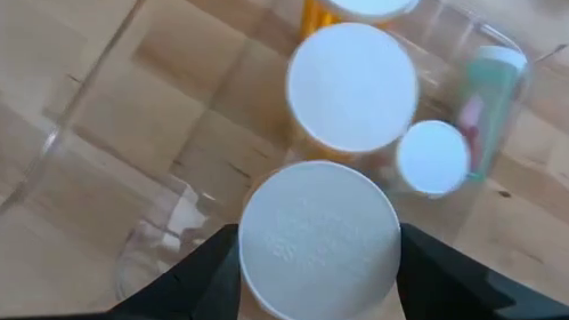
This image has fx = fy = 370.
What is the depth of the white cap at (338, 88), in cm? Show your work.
Real span ~ 4.3 cm
Opposite edges: (286, 88), (416, 88)
Apparent span = 416 - 286 = 130 px
Distance from the camera = focal length * real span / apparent span = 370 * 4.3 / 130 = 12.2 cm
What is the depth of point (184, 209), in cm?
18.5
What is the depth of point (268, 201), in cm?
9.8
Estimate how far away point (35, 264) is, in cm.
17.9
